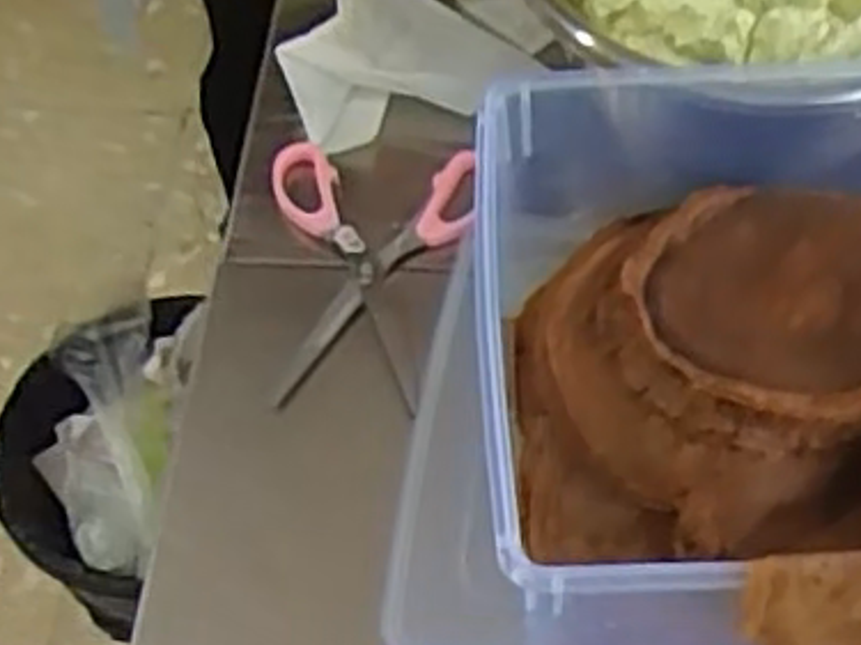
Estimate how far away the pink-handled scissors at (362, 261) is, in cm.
75.6
